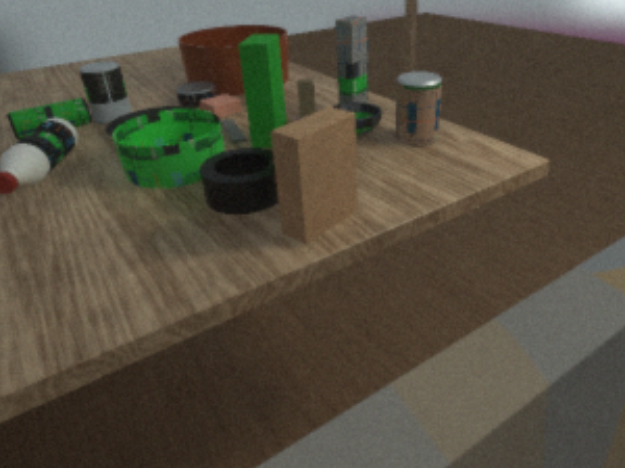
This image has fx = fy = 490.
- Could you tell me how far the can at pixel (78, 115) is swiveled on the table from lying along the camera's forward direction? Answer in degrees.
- 59 deg
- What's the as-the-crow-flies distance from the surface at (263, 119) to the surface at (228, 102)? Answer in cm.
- 20.7 centimetres
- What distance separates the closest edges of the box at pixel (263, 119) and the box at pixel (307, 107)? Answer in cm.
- 5.8 centimetres
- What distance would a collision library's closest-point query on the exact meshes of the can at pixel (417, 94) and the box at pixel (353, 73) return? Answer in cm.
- 11.3 centimetres
